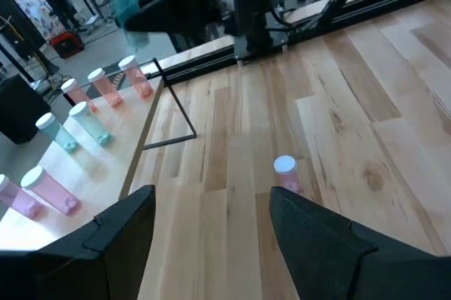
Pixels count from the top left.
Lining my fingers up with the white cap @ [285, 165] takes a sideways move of ten centimetres to the right.
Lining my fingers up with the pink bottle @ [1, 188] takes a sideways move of twenty-three centimetres to the left.
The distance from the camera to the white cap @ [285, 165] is thirty-four centimetres.
